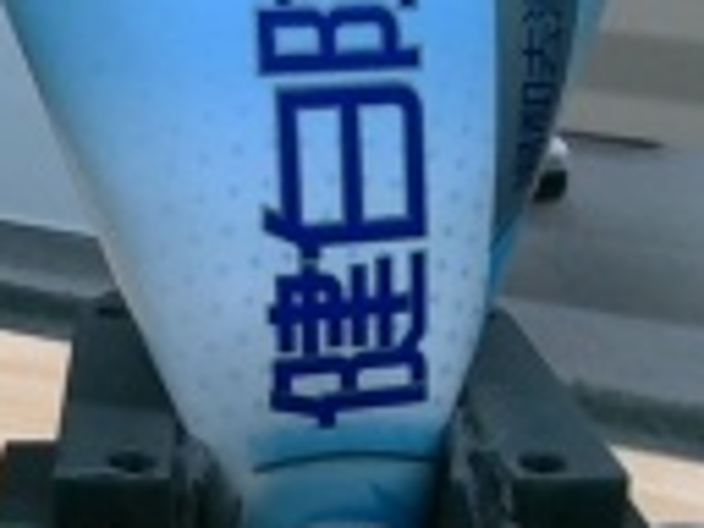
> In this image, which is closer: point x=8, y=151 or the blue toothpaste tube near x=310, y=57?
blue toothpaste tube near x=310, y=57
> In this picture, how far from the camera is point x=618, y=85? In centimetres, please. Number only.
150.7
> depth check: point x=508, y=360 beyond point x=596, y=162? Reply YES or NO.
NO
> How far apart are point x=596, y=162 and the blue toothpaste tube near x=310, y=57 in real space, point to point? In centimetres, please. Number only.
222.0
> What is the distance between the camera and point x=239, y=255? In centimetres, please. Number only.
7.7
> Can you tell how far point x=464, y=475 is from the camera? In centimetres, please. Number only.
8.1
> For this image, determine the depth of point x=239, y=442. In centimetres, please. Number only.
8.1
